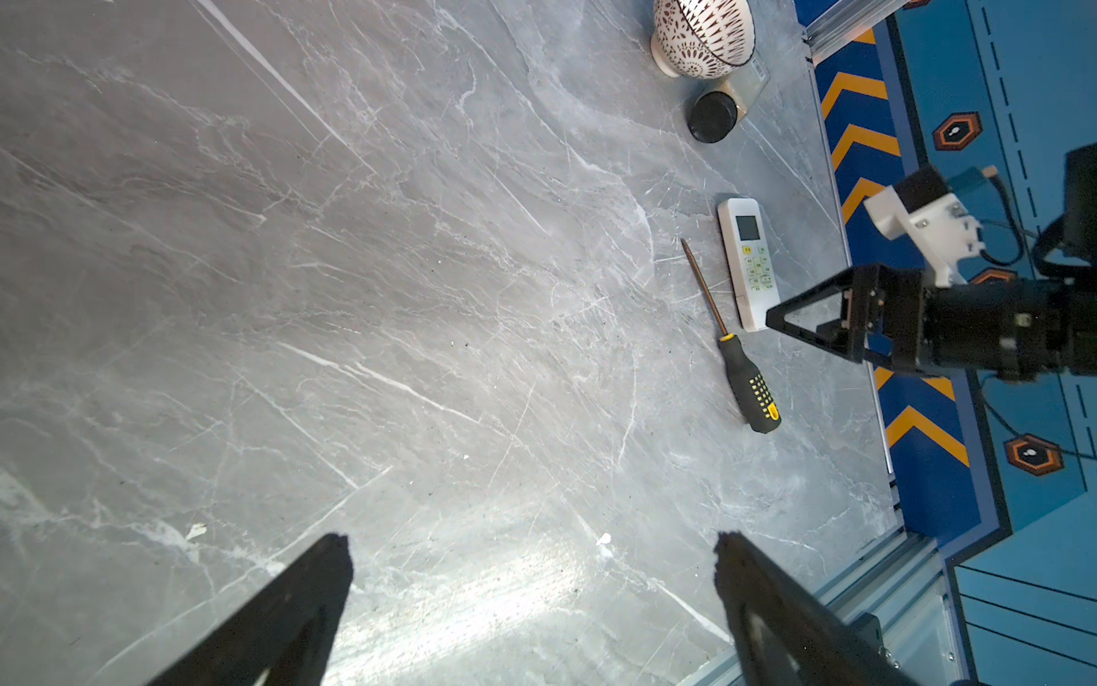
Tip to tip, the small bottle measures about 106 millimeters.
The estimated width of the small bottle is 42 millimeters.
